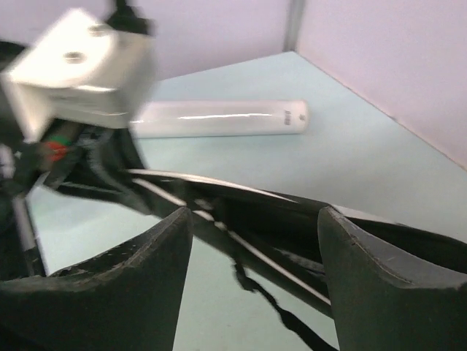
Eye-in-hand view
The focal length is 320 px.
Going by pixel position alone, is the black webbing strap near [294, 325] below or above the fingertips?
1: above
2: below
2: below
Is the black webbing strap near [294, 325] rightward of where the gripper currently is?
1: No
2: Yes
2: Yes
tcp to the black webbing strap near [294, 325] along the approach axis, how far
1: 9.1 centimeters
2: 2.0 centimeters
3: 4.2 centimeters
2: 2.0 centimeters
